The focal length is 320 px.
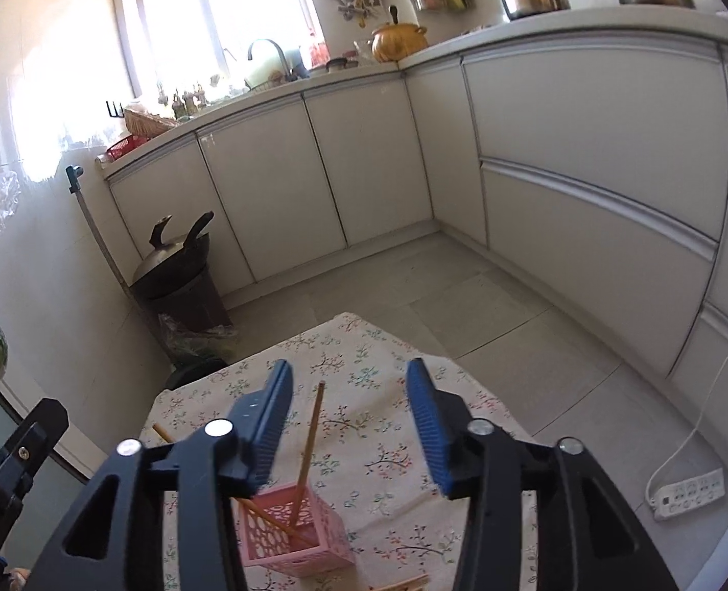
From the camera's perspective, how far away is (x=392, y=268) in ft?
4.122

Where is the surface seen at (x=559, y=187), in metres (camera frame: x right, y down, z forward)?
(0.463, -0.251, 0.607)

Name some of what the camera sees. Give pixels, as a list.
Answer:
- chopstick [307, 446]
- holder [300, 535]

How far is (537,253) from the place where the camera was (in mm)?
794

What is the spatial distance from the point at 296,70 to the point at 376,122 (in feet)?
2.093

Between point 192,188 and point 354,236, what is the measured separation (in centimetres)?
67.5

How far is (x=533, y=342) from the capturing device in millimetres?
759

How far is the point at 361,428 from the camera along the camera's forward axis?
393 millimetres

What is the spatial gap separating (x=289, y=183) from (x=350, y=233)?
327mm

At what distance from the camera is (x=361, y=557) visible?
0.248 m

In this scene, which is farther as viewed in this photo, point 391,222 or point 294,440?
point 391,222

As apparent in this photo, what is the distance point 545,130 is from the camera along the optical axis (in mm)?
562

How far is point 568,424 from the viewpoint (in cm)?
53.7

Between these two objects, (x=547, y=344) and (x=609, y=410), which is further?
(x=547, y=344)

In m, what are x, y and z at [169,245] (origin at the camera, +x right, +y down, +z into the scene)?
(-0.610, -0.155, 0.845)

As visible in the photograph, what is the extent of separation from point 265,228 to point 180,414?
0.833 m

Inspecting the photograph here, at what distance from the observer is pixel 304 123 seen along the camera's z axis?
999 mm
